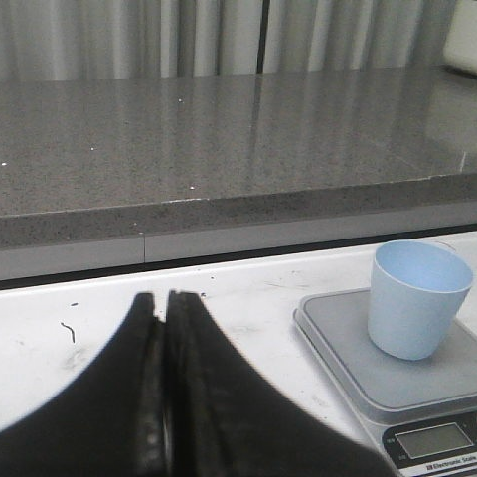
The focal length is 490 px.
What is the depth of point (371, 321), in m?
0.432
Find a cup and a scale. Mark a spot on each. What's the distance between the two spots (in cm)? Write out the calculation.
Cup: pixel (410, 327), depth ≈ 39.8 cm
Scale: pixel (421, 409), depth ≈ 38.3 cm
Offset across the image ≈ 6.1 cm
Depth offset = 39.8 − 38.3 = 1.5 cm
Straight-line distance = √(offset across the image² + depth offset²) = √(6.1² + 1.5²) = 6.3 cm
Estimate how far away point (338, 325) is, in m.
0.459
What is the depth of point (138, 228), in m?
0.569
